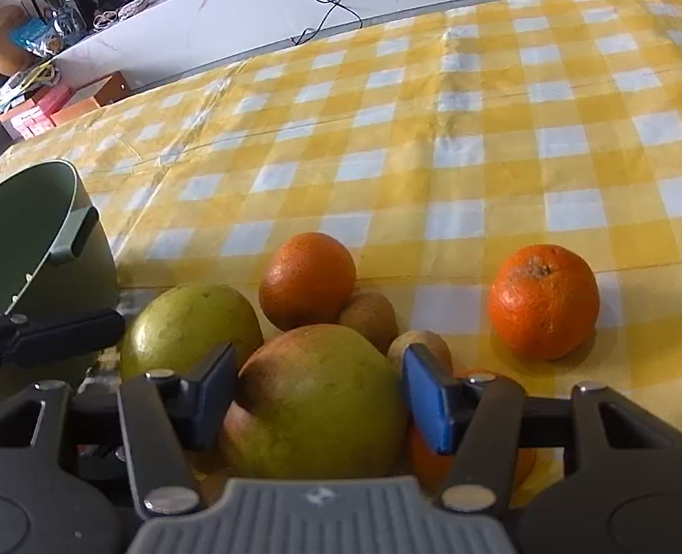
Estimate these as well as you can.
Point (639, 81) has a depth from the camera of 0.27 meters.
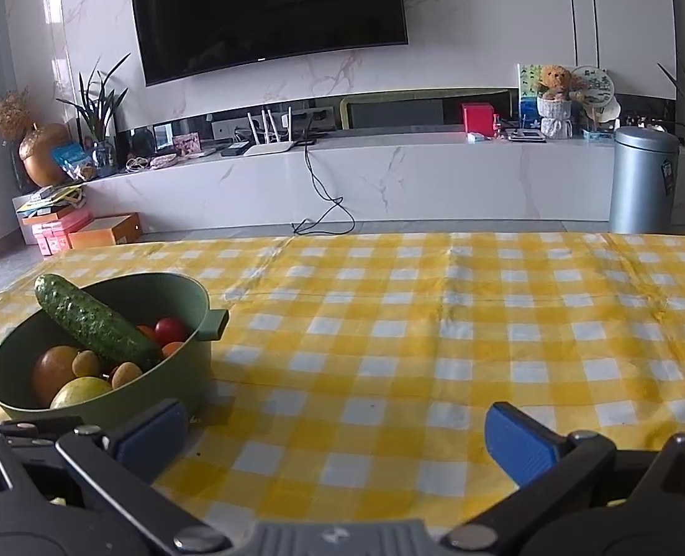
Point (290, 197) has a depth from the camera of 1.88 meters.
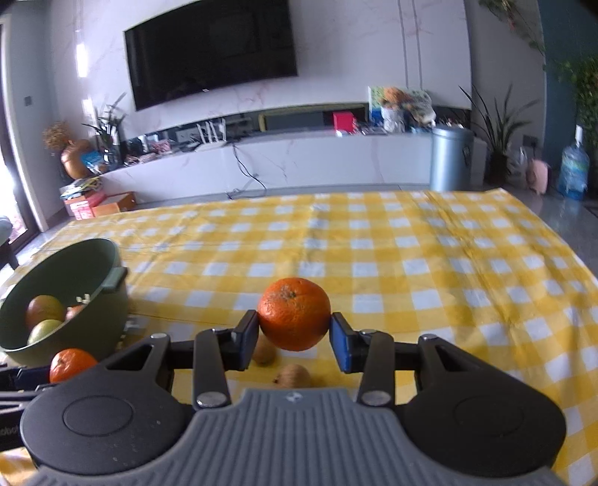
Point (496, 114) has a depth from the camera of 1.41 meters.
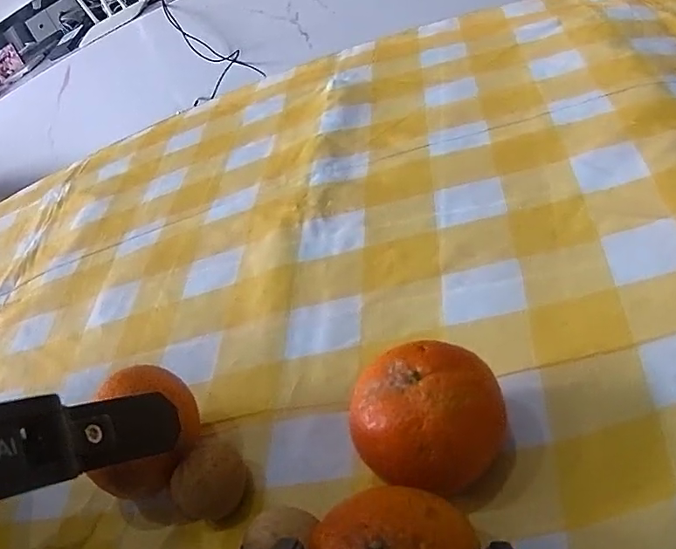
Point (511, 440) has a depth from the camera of 0.18 meters.
